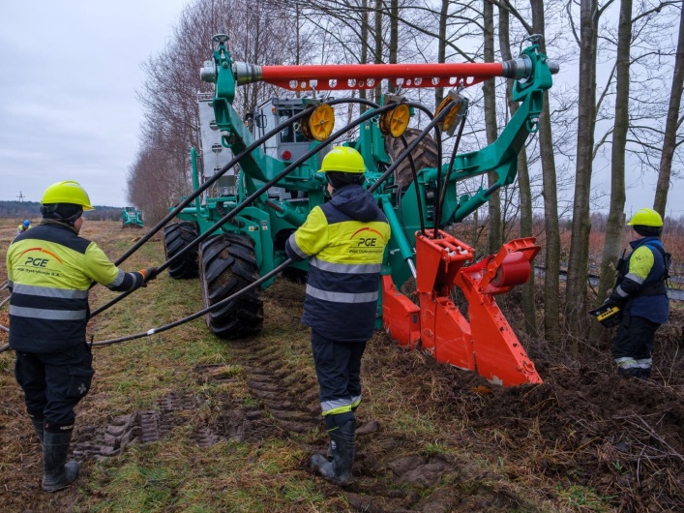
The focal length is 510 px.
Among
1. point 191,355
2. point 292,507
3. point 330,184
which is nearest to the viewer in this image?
point 292,507

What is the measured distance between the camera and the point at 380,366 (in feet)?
15.8

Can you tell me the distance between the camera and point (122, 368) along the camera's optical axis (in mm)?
5102

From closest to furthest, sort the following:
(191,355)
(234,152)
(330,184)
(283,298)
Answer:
(330,184) < (234,152) < (191,355) < (283,298)

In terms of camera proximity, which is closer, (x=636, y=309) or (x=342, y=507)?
(x=342, y=507)

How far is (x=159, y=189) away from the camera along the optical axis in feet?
132

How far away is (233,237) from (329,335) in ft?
10.7

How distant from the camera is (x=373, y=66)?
13.5 ft

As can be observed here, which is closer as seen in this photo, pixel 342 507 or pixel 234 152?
pixel 342 507

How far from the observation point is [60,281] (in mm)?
3054

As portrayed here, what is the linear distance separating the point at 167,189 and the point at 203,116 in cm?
3210

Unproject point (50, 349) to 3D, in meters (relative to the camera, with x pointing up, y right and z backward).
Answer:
(-0.55, -1.73, -3.03)

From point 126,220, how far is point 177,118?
22.1 m

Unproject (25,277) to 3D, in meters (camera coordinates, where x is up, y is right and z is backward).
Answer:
(-0.12, -1.87, -3.01)

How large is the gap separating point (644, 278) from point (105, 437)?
4.91m

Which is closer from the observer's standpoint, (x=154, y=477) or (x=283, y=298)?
(x=154, y=477)

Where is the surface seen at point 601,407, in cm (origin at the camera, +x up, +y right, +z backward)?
(-99, 170, -340)

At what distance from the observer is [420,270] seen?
465cm

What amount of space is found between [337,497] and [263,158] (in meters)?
3.13

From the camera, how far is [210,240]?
6.20m

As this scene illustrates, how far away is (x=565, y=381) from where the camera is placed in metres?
3.85

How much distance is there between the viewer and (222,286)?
5.64 meters

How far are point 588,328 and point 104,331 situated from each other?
658cm
